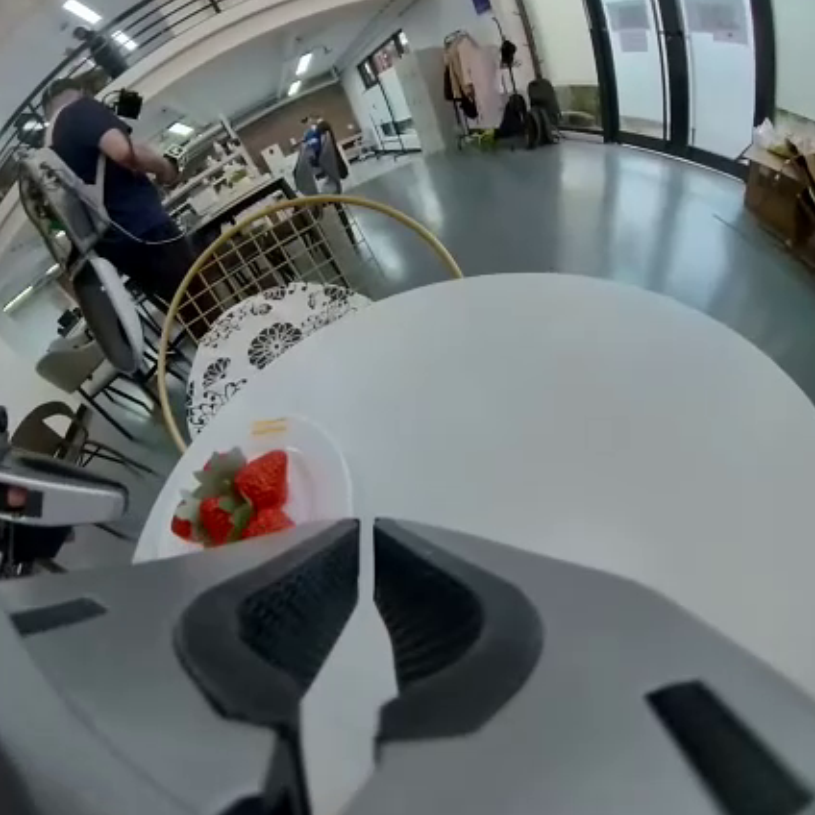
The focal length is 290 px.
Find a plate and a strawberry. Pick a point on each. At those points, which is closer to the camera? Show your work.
Plate: at (320, 481), depth ≈ 18.0 cm
Strawberry: at (264, 481), depth ≈ 15.4 cm
Depths: 15.4 < 18.0
Closer to the camera: strawberry
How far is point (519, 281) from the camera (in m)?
0.223
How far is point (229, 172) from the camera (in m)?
1.605
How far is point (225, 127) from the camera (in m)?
2.982
